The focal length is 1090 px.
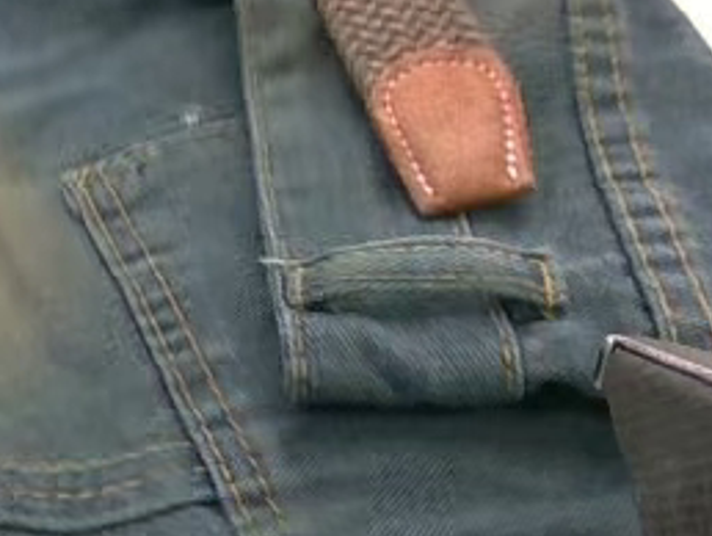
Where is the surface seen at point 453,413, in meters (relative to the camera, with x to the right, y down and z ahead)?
(0.018, 0.028, 0.213)

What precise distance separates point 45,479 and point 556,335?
0.333 feet

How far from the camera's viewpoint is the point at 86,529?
19.6cm

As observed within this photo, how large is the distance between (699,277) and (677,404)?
0.135 metres

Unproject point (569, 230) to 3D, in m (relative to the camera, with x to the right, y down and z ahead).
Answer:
(0.042, -0.007, 0.229)

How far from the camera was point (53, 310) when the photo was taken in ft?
0.727

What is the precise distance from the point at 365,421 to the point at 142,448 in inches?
1.71

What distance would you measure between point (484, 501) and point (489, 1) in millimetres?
119

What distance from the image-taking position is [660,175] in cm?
23.8

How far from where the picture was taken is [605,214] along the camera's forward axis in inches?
9.13

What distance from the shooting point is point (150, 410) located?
0.694 ft

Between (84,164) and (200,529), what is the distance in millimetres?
91

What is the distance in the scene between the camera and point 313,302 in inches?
8.40

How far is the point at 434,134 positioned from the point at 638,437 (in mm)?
138

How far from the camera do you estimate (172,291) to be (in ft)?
0.740

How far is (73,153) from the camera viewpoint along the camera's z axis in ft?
0.804

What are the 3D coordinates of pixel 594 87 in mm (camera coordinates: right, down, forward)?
(51, -39, 249)

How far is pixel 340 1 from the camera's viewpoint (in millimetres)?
252
